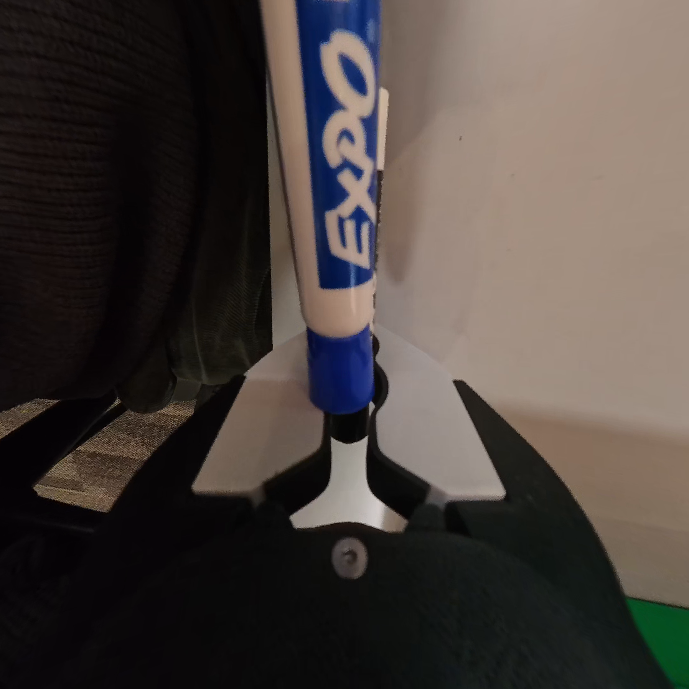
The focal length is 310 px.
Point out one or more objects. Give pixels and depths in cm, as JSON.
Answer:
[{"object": "black marker", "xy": [346, 428], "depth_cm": 9.8}]

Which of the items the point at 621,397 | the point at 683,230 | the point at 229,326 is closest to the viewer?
the point at 683,230

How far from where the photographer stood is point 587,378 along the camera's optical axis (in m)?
0.167

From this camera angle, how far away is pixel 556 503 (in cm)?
6.2

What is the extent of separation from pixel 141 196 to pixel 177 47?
70 mm

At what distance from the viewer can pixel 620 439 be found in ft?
0.583

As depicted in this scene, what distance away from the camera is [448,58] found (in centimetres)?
12.4

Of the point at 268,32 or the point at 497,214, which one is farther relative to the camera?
the point at 497,214

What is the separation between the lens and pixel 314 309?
69 millimetres

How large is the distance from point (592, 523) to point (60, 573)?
1.082 ft

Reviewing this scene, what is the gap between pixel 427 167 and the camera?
0.139 metres

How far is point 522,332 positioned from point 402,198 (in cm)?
9.3

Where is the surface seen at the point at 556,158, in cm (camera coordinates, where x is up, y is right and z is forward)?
(8.0, 9.1, 13.1)

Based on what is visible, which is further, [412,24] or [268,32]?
[412,24]

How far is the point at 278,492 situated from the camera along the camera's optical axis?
67mm

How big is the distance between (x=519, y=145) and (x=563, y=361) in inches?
4.33

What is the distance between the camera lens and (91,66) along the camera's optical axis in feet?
0.412

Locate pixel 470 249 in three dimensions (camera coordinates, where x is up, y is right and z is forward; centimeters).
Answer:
(4.7, 6.1, 15.0)
